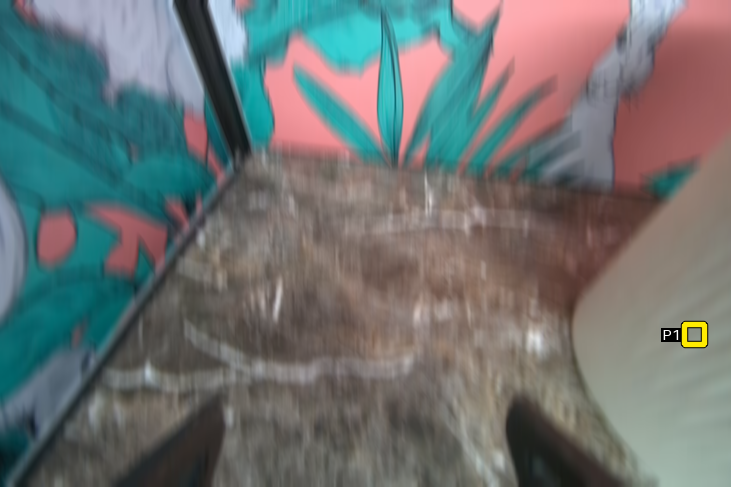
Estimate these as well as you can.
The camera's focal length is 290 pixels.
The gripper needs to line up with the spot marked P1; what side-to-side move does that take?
19.5 cm right
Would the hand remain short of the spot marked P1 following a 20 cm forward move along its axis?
no
